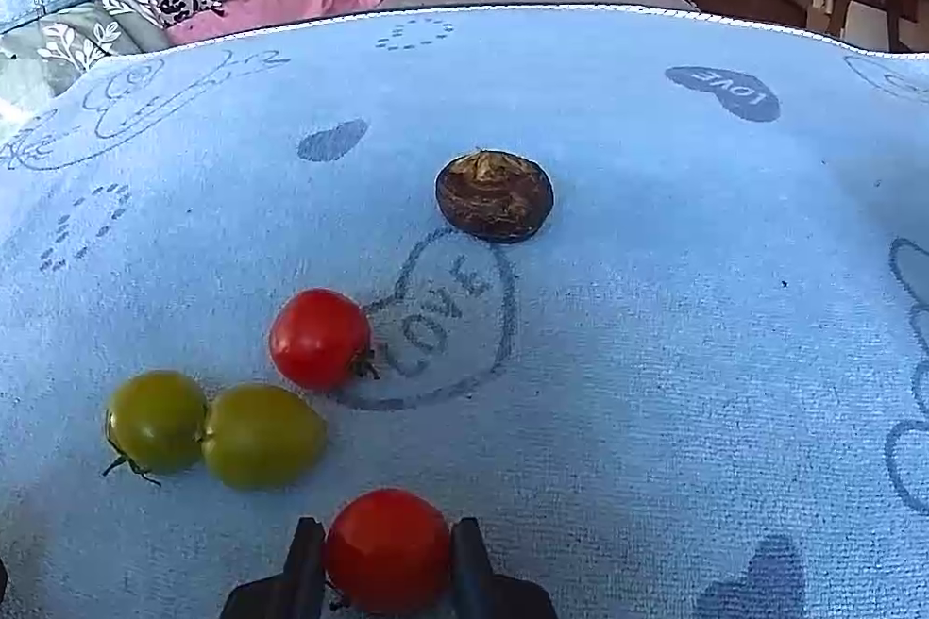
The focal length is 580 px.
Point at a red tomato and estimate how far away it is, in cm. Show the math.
Pixel: (389, 548)
Opposite edges: (386, 488), (386, 615)
Size in pixels = 615 − 488 = 127 px
Physical size ≈ 2.7 cm
Depth = focal length × physical size / size in pixels = 580 × 2.7 / 127 = 12.3 cm
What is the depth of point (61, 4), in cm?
80.0
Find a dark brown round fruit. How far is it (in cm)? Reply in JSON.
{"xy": [493, 193], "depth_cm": 18.4}
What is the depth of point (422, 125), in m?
0.252
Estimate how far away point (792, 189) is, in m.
0.188
